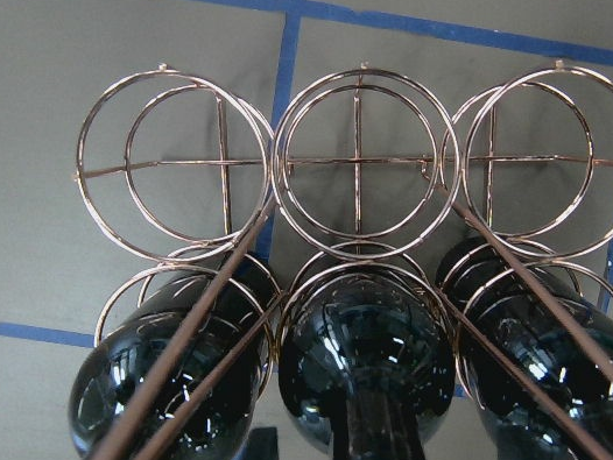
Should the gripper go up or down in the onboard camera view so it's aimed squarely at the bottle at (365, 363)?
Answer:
Up.
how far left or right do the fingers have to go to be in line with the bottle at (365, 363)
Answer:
0.6 centimetres to the left.
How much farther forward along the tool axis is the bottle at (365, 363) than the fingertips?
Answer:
2.5 centimetres.
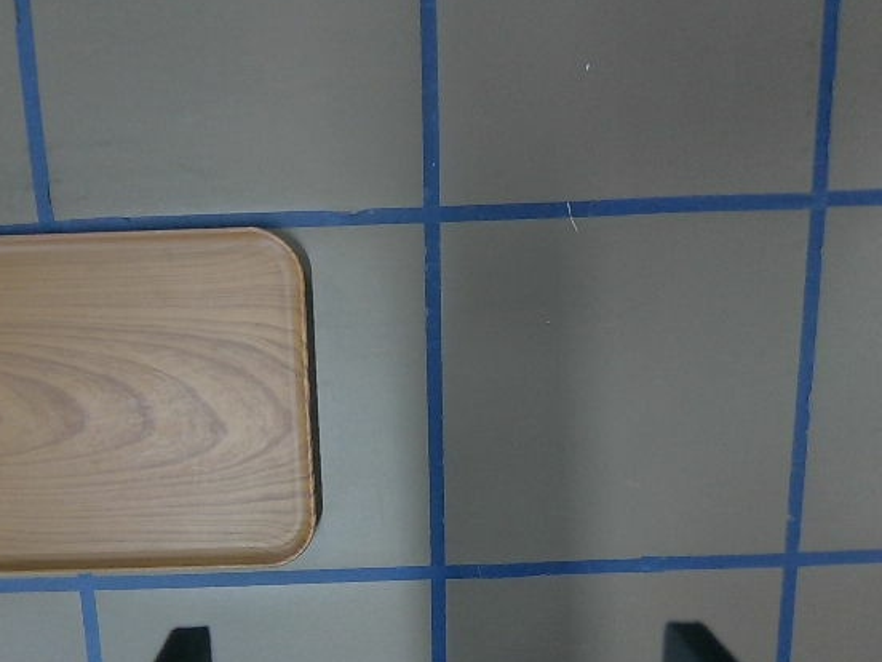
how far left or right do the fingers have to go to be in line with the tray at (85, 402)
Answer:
20.2 centimetres to the left.
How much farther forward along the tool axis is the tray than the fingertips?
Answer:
32.5 centimetres.
